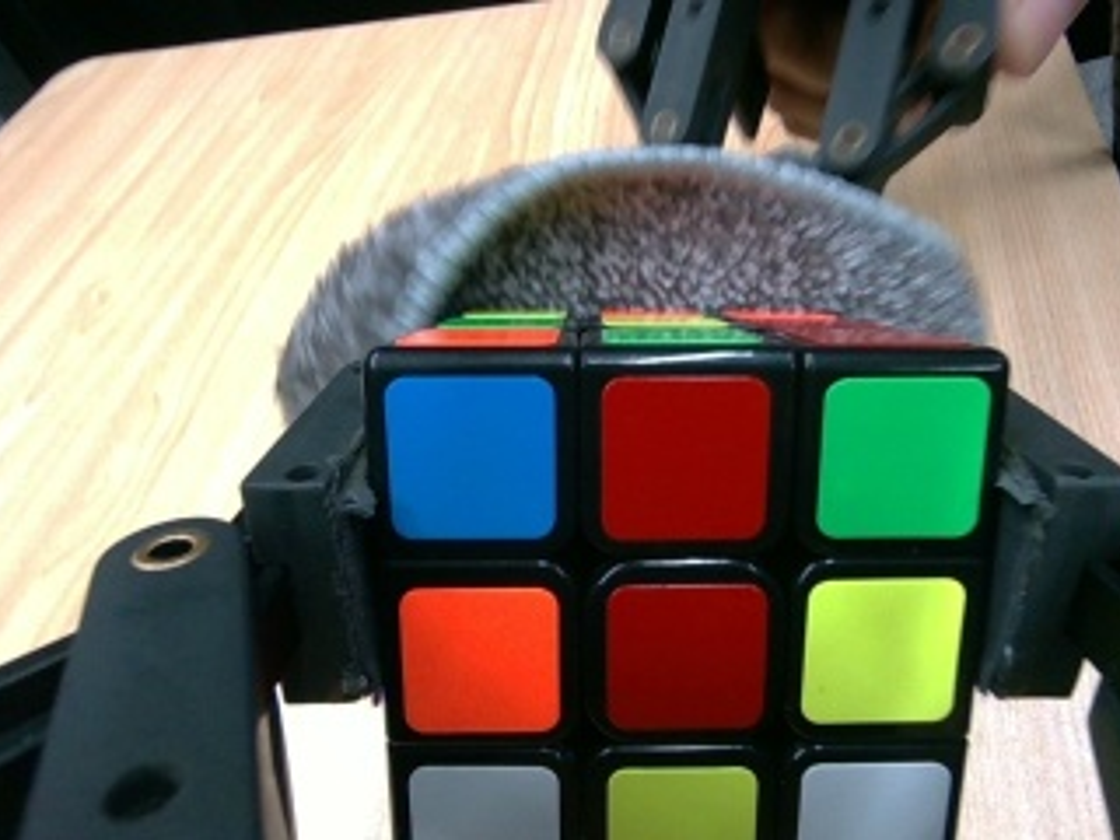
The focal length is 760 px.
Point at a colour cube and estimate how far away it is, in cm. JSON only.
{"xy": [680, 484], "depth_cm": 7.4}
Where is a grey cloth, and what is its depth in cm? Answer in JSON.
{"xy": [712, 236], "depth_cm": 10.8}
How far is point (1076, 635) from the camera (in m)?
0.074
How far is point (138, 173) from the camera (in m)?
0.413
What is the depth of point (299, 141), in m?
0.401
